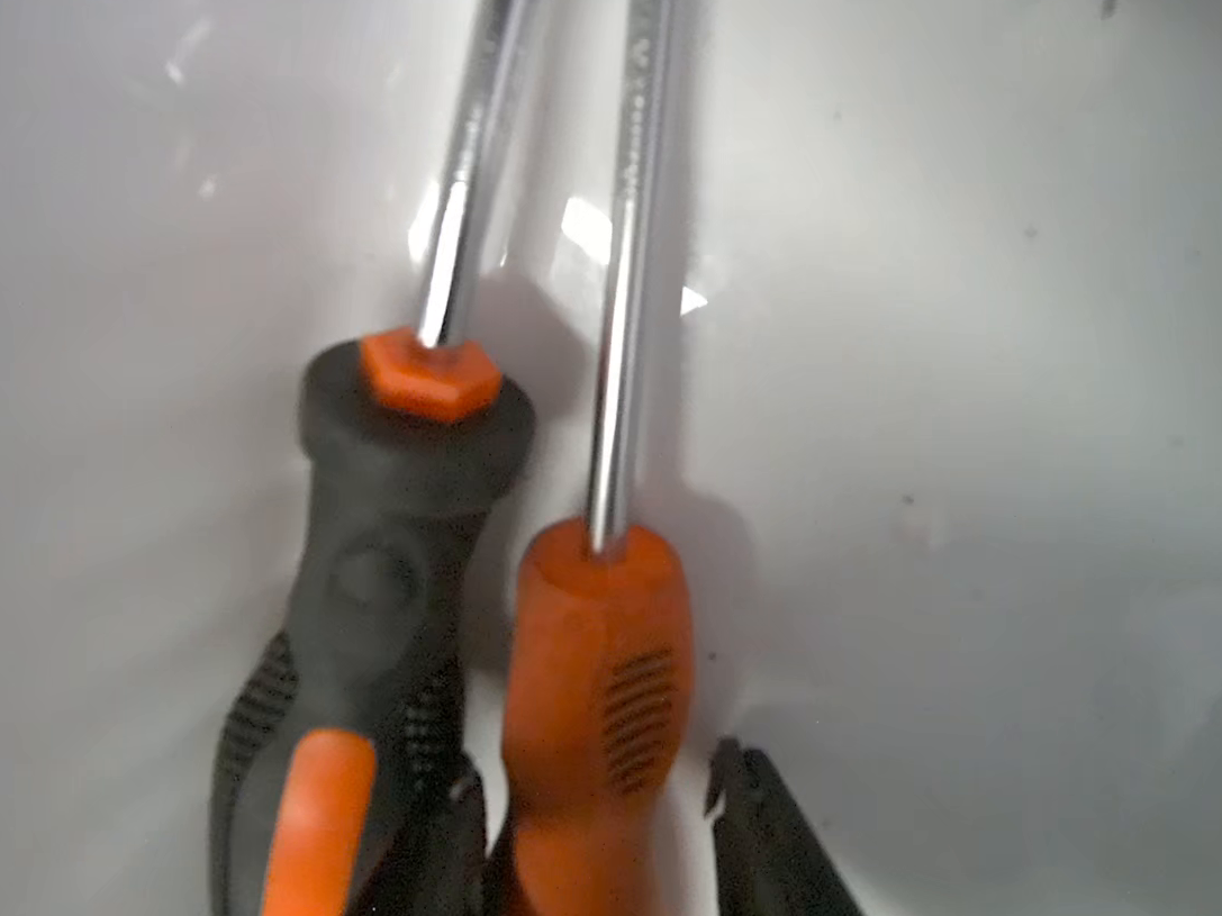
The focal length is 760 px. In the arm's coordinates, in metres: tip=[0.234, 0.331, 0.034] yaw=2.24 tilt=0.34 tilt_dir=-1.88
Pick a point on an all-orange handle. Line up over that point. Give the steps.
All-orange handle: pixel (598, 707)
Going straight down, the gripper lands at: (596, 807)
Offset right in the picture: about 0.001 m
Offset up in the picture: about 0.018 m
Picture right, in the arm's axes = (cos(yaw), sin(yaw)) = (cos(2.24), sin(2.24)) = (-0.620, 0.784)
Picture up, in the arm's axes = (-sin(yaw), cos(yaw)) = (-0.784, -0.620)
Move = offset right * picture right + offset up * picture up = 0.001 * (-0.620, 0.784) + 0.018 * (-0.784, -0.620) = (-0.015, -0.010) m
New position = tip + move = (0.234, 0.331) + (-0.015, -0.010) = (0.219, 0.321) m
Length of the move = sqrt((-0.015)^2 + (-0.010)^2) = 0.018 m
Lined up before the move (within 0.02 m)? 0.018 < 0.02, so yes
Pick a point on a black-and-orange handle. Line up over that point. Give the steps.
Black-and-orange handle: pixel (378, 605)
Going straight down, the gripper lands at: (596, 807)
Offset right in the picture: about -0.022 m
Offset up in the picture: about 0.029 m
Picture right, in the arm's axes = (cos(yaw), sin(yaw)) = (cos(2.24), sin(2.24)) = (-0.620, 0.784)
Picture up, in the arm's axes = (-sin(yaw), cos(yaw)) = (-0.784, -0.620)
Move = offset right * picture right + offset up * picture up = -0.022 * (-0.620, 0.784) + 0.029 * (-0.784, -0.620) = (-0.009, -0.035) m
New position = tip + move = (0.234, 0.331) + (-0.009, -0.035) = (0.225, 0.296) m
Length of the move = sqrt((-0.009)^2 + (-0.035)^2) = 0.036 m
Lined up before the move (within 0.02 m)? 0.036 >= 0.02, so no
